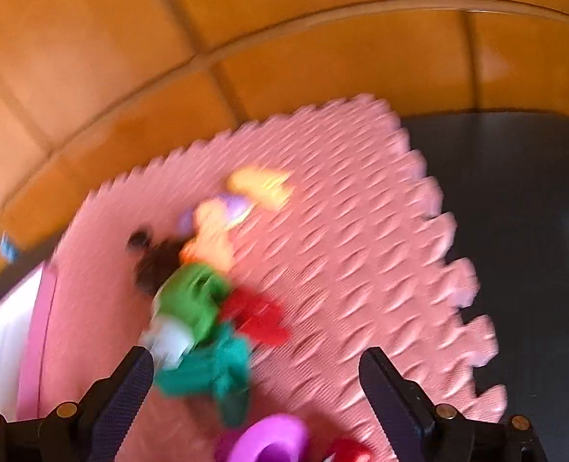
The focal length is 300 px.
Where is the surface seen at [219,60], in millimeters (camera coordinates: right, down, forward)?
(-86, -249, 368)

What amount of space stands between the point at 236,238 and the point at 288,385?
14.6 cm

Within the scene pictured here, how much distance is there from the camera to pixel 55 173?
501 mm

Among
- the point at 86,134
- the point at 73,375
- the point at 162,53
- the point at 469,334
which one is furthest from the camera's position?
the point at 86,134

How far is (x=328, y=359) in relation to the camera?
0.170 metres

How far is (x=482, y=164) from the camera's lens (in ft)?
0.852

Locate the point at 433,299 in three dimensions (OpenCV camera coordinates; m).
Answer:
(0.099, 0.042, 0.173)

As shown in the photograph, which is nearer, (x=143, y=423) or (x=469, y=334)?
(x=469, y=334)

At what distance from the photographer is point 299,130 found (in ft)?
1.227

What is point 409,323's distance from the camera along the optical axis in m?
0.168

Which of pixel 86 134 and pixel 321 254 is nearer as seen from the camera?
pixel 321 254

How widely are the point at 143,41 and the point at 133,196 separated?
0.250 m

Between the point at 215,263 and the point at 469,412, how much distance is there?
0.206 meters

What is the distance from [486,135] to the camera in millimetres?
295

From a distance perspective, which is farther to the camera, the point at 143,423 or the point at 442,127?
the point at 442,127

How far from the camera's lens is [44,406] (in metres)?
0.196

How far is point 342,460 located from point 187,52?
1.553ft

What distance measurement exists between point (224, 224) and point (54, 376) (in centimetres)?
26.1

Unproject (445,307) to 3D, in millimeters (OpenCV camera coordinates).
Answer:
(105, 46, 166)

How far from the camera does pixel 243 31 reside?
0.337 meters

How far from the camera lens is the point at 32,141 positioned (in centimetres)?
43.3

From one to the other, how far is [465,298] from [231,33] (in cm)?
40.5

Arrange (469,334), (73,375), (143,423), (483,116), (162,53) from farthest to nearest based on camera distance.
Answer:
(162,53) > (483,116) > (73,375) > (143,423) > (469,334)
